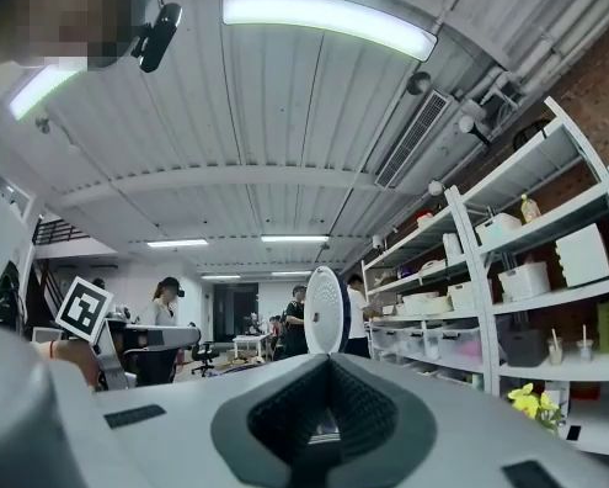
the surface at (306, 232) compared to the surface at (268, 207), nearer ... The surface at (268, 207)
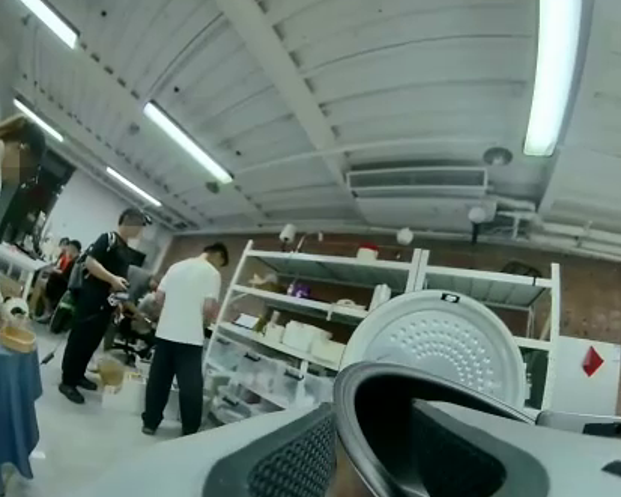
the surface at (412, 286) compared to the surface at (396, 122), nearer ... The surface at (412, 286)
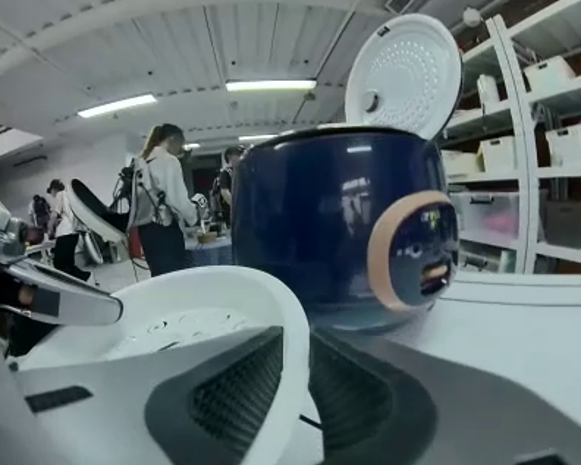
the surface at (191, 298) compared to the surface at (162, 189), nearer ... The surface at (191, 298)
